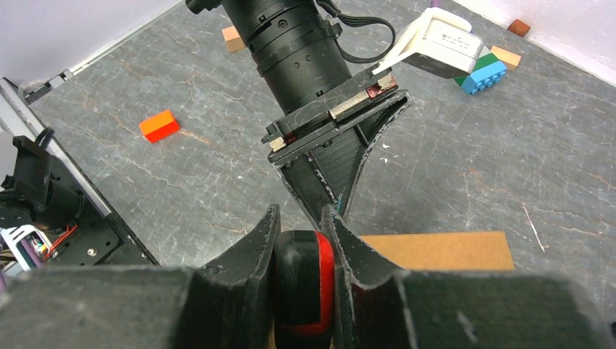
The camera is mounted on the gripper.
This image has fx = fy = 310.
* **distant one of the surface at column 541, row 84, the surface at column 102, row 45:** The surface at column 102, row 45
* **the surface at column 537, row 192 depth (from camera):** 45 cm
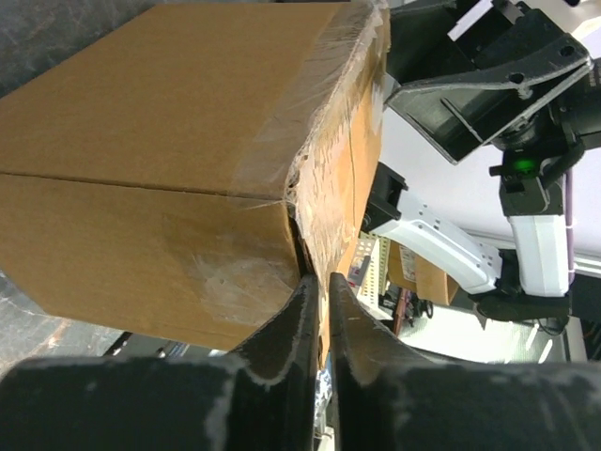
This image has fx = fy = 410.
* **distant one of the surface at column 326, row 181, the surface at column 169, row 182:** The surface at column 326, row 181
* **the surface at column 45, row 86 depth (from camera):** 20 cm
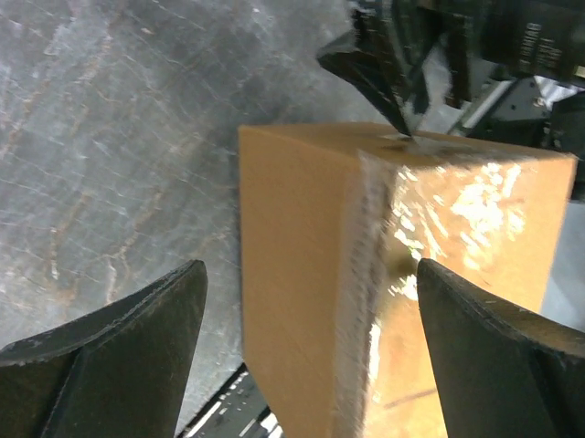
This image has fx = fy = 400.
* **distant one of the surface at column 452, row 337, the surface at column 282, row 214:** The surface at column 282, row 214
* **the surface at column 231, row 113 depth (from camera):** 29 cm
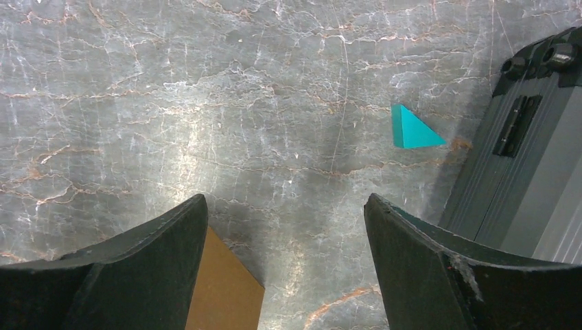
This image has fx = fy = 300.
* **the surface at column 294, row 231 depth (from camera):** 27 cm
